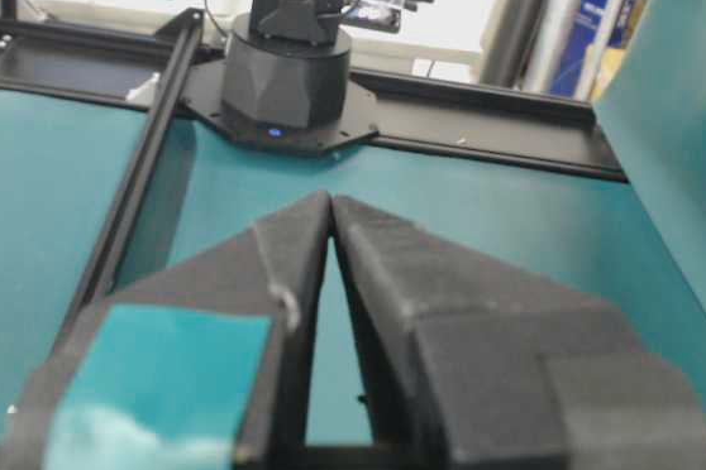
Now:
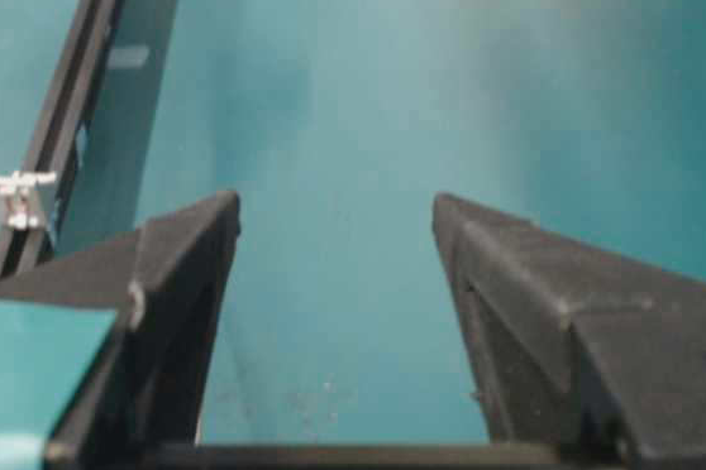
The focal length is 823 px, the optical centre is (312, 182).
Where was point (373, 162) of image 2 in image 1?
[325, 408]
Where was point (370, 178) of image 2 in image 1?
[321, 423]
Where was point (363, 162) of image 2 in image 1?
[316, 408]
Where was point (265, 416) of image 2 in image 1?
out of view
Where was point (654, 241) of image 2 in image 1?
out of view
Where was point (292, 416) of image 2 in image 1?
out of view
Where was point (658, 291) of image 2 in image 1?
on the gripper
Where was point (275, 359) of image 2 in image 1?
out of view
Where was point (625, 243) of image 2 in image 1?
out of view
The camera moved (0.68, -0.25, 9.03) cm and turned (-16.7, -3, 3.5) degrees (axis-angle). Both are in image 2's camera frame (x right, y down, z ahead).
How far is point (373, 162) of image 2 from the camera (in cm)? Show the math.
In image 1: (325, 408)
Lens distortion: small
With the camera's turn undone = (325, 408) rotated by (16.7, 3, -3.5) degrees = (373, 161)
Shift in y = 161 - 162 = -1 px, too small to triangulate
Depth by eye ≈ 44.2 cm
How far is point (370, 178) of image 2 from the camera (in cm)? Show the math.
In image 1: (321, 423)
Lens distortion: small
With the camera's turn undone = (321, 423) rotated by (16.7, 3, -3.5) degrees = (370, 175)
Shift in y = 175 - 178 = -3 px, too small to triangulate
Depth by eye ≈ 43.4 cm
